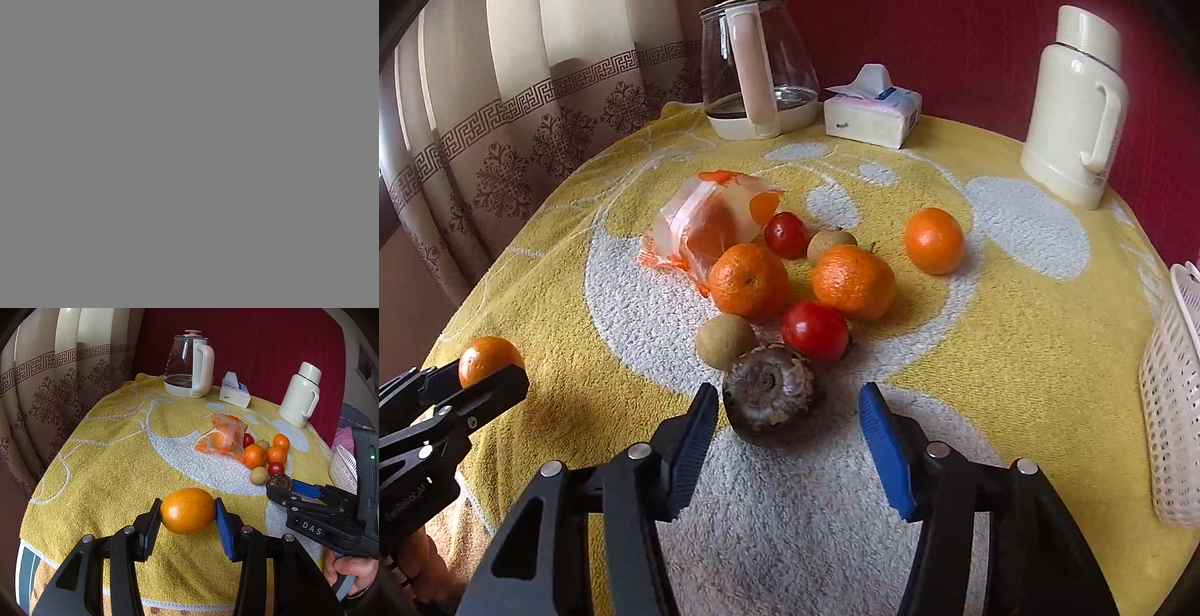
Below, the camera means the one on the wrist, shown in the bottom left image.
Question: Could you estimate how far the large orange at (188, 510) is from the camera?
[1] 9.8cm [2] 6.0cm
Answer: 1

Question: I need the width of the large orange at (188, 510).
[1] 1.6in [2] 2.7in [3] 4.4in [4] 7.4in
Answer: 1

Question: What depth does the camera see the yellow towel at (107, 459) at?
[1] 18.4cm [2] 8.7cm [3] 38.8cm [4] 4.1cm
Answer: 1

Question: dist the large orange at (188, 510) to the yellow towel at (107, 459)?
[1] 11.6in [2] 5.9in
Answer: 2

